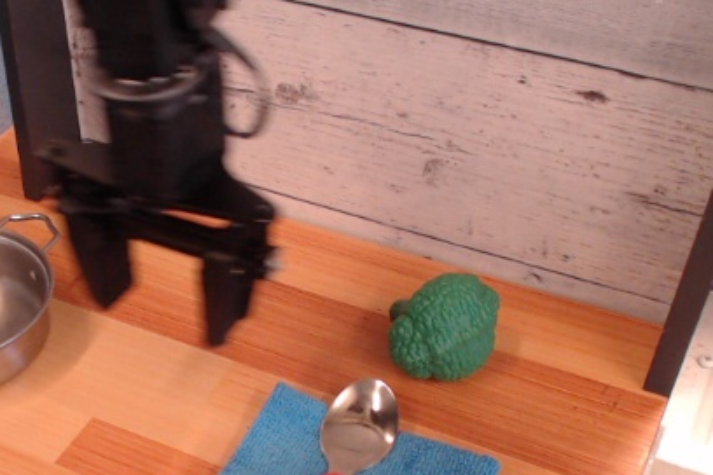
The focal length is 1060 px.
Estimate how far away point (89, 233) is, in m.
0.427
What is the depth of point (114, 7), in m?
0.352
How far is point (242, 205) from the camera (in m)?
0.391
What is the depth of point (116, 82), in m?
0.368
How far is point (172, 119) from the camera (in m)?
0.376
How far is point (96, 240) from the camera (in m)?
0.433
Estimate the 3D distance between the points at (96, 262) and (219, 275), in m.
0.064
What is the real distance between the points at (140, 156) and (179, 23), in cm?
5.1
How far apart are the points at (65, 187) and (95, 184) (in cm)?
1.5
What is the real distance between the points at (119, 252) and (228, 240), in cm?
7.0
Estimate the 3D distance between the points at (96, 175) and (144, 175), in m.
0.025
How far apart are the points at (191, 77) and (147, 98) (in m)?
0.018
